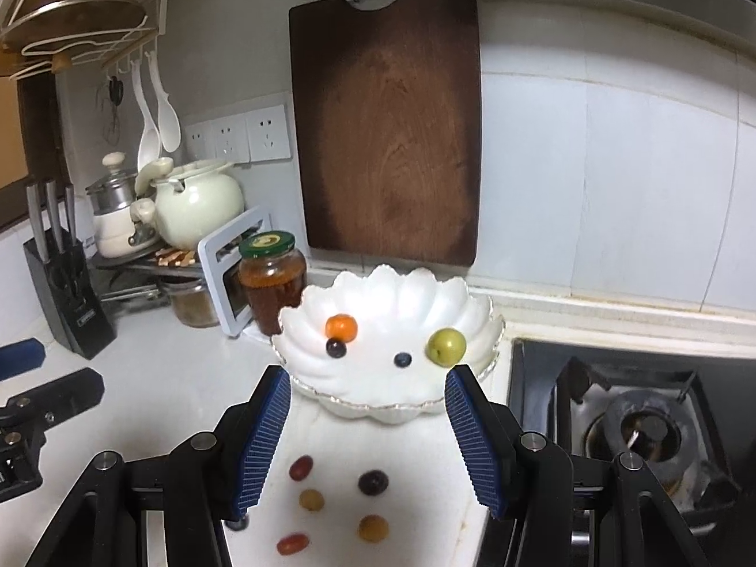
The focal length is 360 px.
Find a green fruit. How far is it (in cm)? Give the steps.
Position in the image: (447, 344)
Endpoints: (437, 364), (455, 330)
Apparent span = sqrt((455 - 437)**2 + (364 - 330)**2) = 38 px
Actual span ~ 4.8 cm
Depth = focal length * actual span / apparent span = 360 * 4.8 / 38 = 45.5 cm
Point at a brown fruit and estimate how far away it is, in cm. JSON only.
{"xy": [293, 541], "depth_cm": 23.8}
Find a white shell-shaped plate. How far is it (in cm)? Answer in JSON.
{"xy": [396, 310], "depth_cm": 54.0}
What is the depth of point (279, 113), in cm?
51.4
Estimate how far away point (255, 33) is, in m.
0.462
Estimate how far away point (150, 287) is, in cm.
58.2
